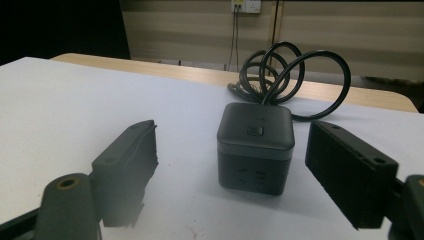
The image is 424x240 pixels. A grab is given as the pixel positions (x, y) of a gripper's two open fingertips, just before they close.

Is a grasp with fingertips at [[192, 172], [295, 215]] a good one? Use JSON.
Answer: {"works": false, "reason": "slips"}

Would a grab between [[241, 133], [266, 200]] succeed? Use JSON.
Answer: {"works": false, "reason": "finger_hits_object"}

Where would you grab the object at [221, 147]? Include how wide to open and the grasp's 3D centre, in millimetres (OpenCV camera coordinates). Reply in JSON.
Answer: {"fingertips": [[210, 142], [301, 153]], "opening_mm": 83, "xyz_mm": [39, 26, 200]}

